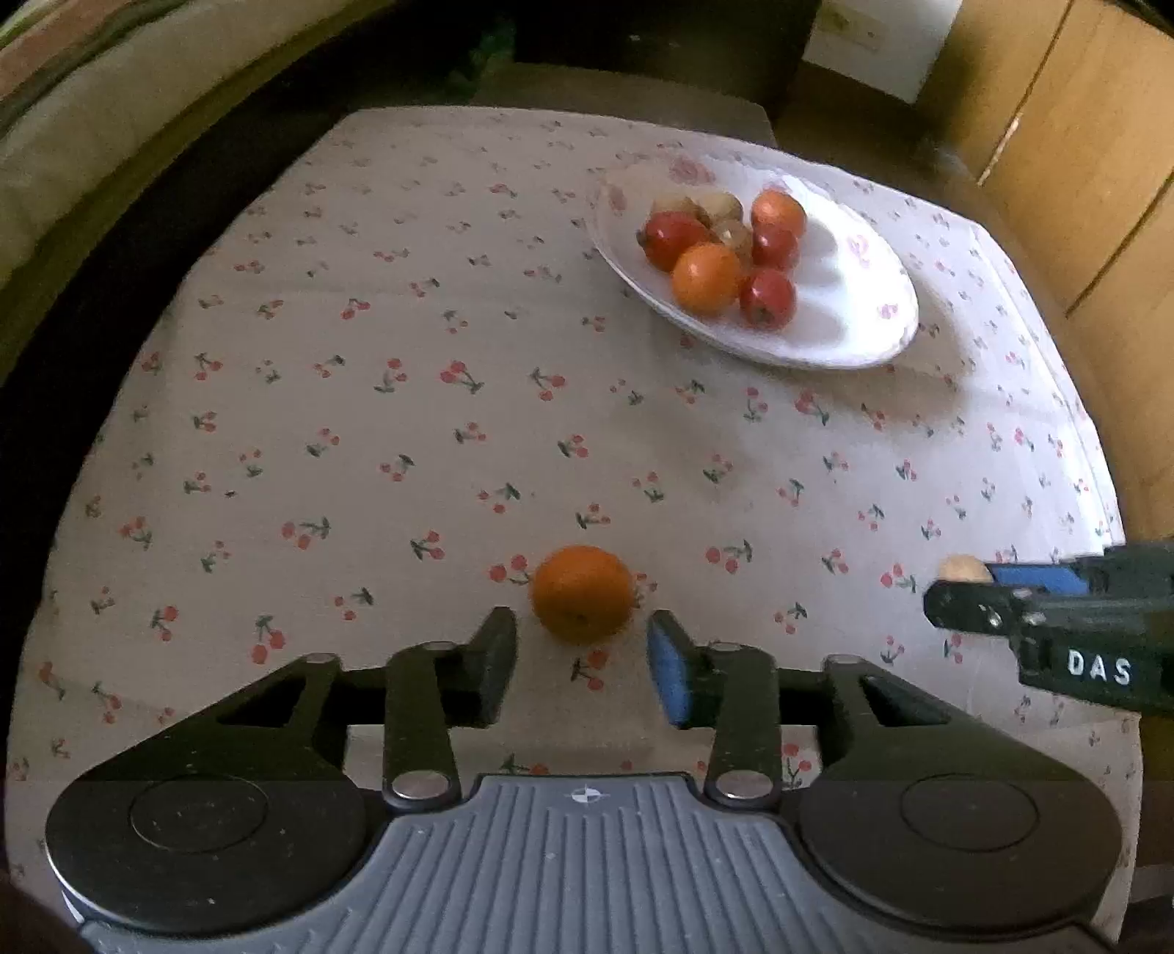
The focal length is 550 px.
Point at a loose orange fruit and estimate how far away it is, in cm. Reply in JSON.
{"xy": [584, 593], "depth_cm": 15.4}
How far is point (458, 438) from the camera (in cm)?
21.3
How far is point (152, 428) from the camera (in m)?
0.19
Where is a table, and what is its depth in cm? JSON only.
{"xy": [367, 441], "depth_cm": 20.6}
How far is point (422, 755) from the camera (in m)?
0.07
